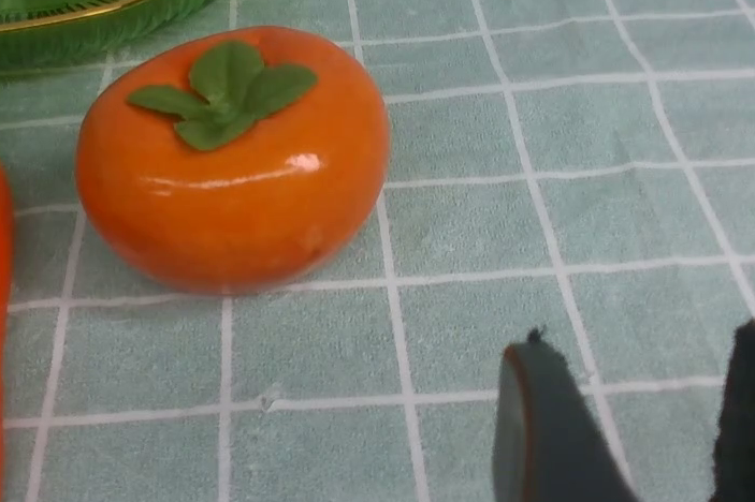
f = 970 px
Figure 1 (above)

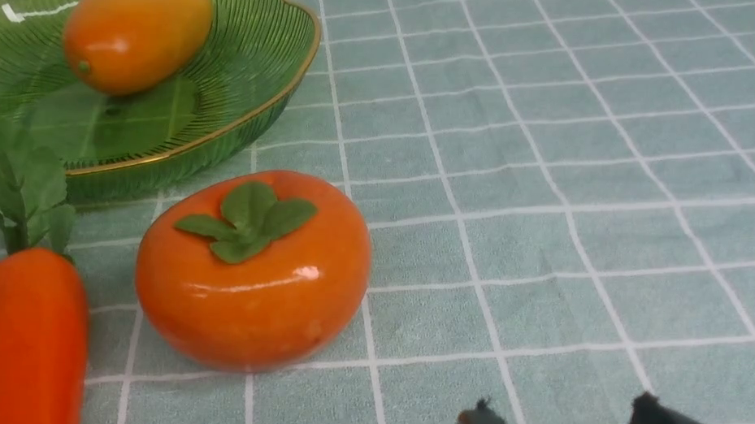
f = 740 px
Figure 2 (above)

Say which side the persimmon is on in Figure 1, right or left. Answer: left
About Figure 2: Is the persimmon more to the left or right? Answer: left
